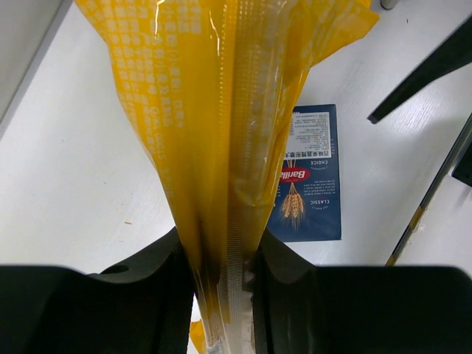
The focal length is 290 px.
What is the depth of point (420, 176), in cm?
48.2
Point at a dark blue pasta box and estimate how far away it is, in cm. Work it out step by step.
Pixel: (305, 214)
Edges: (300, 106), (305, 240)
Span in pixels = sqrt((305 - 300)**2 + (240 - 106)**2) = 134 px
True span ~ 19.4 cm
Depth = focal length * true span / span in pixels = 290 * 19.4 / 134 = 42.0 cm
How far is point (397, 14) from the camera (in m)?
0.486
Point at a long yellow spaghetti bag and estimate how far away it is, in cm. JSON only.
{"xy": [210, 73], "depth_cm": 6.4}
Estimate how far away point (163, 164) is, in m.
0.076
